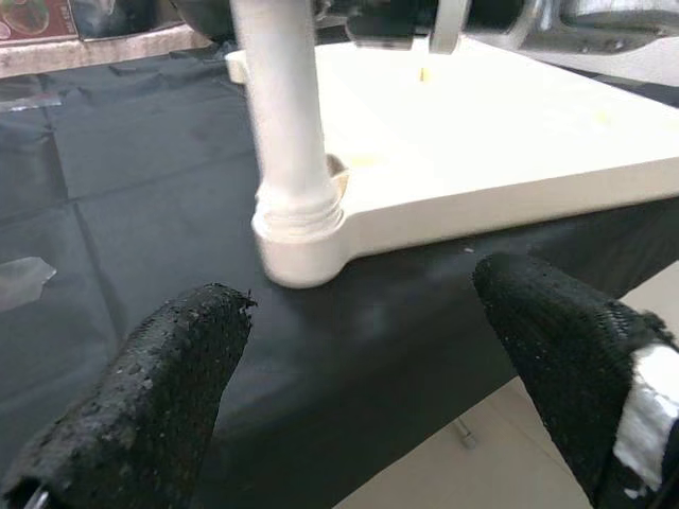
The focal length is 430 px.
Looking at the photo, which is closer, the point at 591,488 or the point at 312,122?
the point at 591,488

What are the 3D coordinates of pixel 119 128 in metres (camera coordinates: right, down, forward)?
(-0.256, -0.147, 0.500)

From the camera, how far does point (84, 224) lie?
0.335 metres

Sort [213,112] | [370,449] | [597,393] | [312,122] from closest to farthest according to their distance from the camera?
[597,393] → [312,122] → [370,449] → [213,112]

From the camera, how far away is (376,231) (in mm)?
265

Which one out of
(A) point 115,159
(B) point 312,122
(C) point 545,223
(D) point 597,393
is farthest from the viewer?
(A) point 115,159

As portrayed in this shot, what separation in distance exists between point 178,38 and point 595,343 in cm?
130.1

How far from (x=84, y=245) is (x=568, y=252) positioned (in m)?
0.335

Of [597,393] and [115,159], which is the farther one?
[115,159]

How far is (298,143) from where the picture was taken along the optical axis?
211mm

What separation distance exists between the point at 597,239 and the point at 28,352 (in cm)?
35.7

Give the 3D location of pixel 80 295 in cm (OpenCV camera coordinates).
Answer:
(-16.0, 2.3, 26.7)

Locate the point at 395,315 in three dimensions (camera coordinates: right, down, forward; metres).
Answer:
(0.029, 0.032, 0.240)

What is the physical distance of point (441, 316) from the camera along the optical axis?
242 mm

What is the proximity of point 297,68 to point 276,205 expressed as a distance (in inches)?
2.74

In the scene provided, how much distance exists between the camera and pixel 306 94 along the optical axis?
200mm

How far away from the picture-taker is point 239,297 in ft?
0.315

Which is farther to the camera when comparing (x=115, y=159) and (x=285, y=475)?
(x=115, y=159)

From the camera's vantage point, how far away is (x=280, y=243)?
0.238 meters

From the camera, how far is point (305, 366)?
8.46 inches

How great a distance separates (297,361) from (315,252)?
60mm

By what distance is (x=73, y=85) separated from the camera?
0.668 meters

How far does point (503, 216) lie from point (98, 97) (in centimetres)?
58.7
